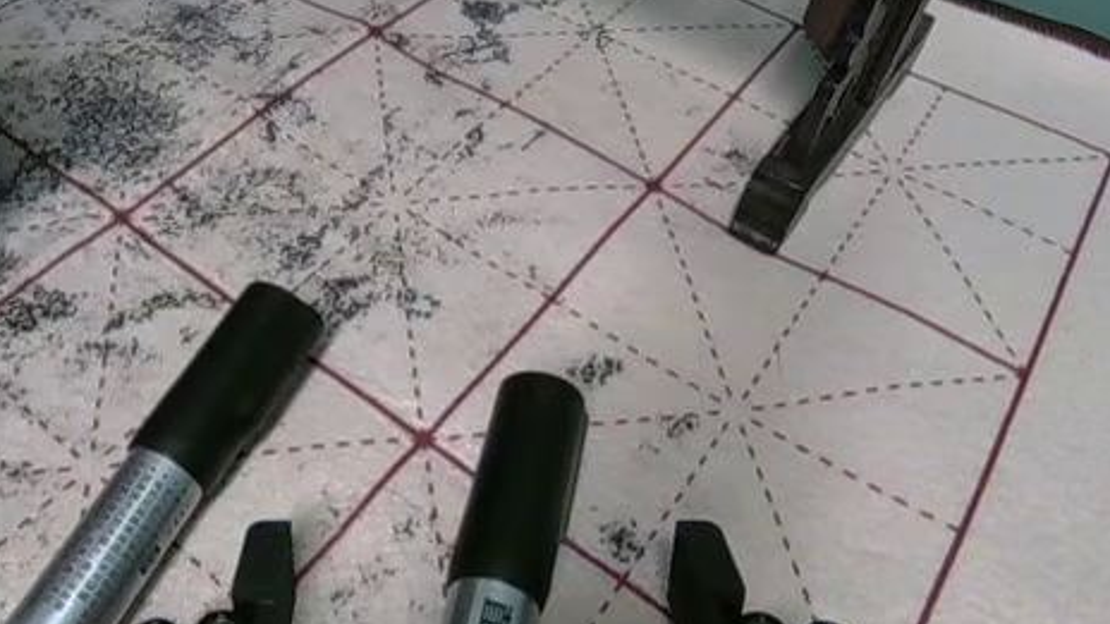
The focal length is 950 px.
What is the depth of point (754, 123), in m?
0.28
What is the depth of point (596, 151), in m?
0.26
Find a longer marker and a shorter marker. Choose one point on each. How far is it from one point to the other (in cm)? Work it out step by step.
Longer marker: at (137, 543), depth ≈ 17.3 cm
Shorter marker: at (505, 553), depth ≈ 17.0 cm
Difference across the image ≈ 6.8 cm
Depth difference = 17.3 − 17.0 = 0.3 cm
Total distance = √(difference across the image² + depth difference²) = √(6.8² + 0.3²) = 6.8 cm
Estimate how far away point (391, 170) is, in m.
0.26
